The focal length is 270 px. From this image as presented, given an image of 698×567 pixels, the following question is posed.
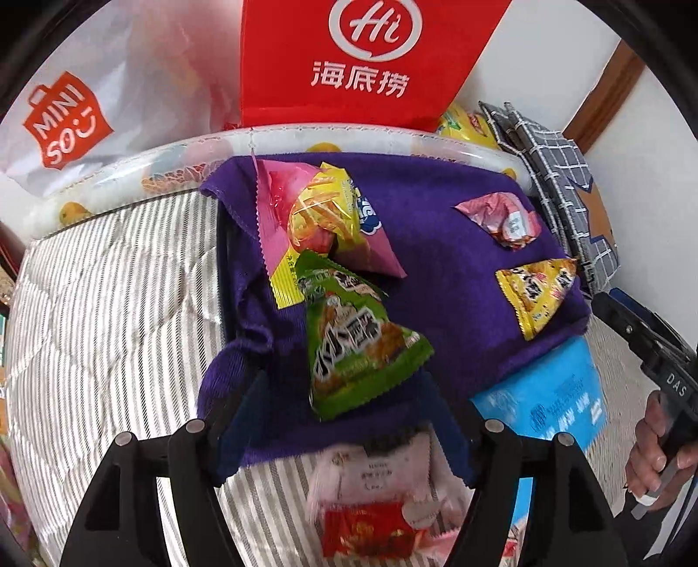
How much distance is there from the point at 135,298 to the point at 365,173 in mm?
217

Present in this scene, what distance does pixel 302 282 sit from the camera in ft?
0.45

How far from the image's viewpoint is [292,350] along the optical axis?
6.23 inches

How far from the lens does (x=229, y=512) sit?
112 mm

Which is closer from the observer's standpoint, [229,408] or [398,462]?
[229,408]

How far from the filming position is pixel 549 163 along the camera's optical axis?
23.9cm

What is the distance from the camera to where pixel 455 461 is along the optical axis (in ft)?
0.23

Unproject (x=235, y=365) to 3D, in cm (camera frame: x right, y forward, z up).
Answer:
(-5.1, 11.5, -2.9)

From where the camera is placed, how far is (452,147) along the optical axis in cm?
23.5

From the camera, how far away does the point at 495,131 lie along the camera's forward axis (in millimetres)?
311

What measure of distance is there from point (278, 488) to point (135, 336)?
13.7 centimetres

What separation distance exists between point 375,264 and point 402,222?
7.8 cm

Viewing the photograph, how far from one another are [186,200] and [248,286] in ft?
0.41

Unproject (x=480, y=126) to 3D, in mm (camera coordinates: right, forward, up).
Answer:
(211, 312, 274)

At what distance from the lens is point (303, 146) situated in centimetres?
19.3

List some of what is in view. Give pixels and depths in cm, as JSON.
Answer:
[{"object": "green packet", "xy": [354, 345], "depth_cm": 12.0}]

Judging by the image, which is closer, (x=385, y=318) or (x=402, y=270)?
(x=385, y=318)

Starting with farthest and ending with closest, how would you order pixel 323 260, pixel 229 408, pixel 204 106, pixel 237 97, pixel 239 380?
pixel 237 97, pixel 204 106, pixel 323 260, pixel 239 380, pixel 229 408
